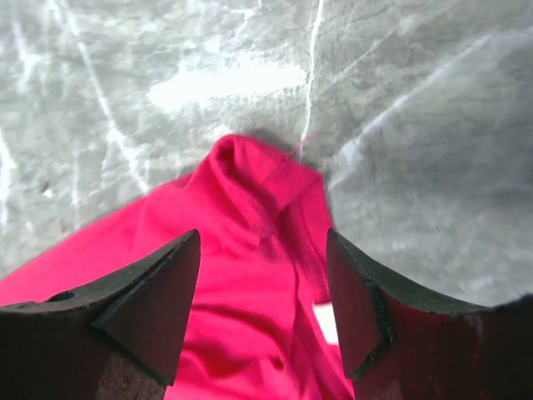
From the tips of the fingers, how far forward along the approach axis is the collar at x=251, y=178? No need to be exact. That'd be 5 cm.
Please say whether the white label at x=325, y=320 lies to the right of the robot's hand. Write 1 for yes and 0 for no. 1
